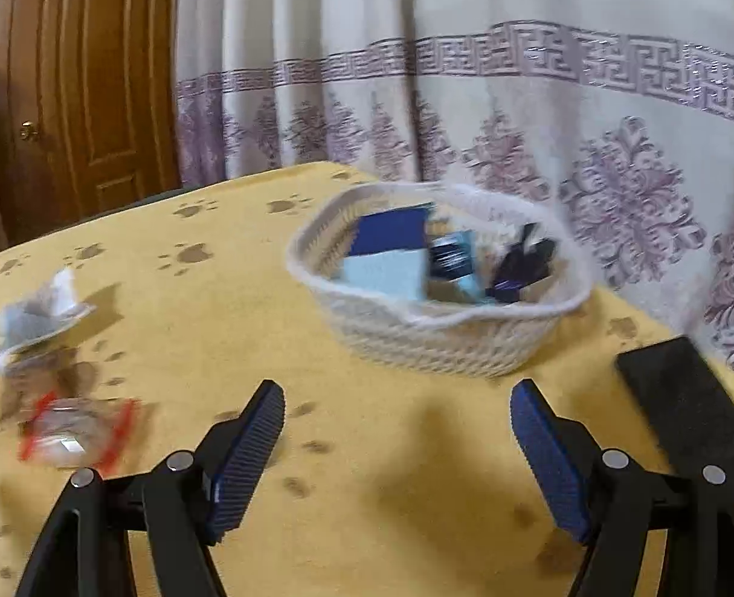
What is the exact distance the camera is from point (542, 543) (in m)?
0.12

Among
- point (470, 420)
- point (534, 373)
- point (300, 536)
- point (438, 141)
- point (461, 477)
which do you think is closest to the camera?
point (300, 536)

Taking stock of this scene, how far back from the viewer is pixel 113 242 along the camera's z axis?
0.39 meters

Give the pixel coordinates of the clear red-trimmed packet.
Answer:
(75, 432)

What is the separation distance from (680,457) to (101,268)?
1.698 feet

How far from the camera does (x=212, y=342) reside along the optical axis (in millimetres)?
243

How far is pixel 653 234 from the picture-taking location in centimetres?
22.7

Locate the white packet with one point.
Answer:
(42, 311)

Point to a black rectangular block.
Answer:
(701, 432)

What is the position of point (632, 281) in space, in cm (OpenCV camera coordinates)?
(22.7, -1.3, 25.9)

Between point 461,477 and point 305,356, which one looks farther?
point 305,356

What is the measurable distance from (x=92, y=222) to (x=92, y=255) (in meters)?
0.15

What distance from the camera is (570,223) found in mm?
291

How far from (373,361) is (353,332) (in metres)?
0.04

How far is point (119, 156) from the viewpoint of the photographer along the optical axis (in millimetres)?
1023

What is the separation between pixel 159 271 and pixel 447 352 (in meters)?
0.29

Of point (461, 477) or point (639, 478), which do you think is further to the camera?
point (461, 477)

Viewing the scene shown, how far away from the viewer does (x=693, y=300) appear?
212 mm

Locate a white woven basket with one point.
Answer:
(435, 335)

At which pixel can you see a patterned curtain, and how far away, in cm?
[580,106], 23.9 cm

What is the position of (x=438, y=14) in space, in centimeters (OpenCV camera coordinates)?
(7.8, -33.2, 33.5)

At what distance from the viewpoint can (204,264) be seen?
33.3cm
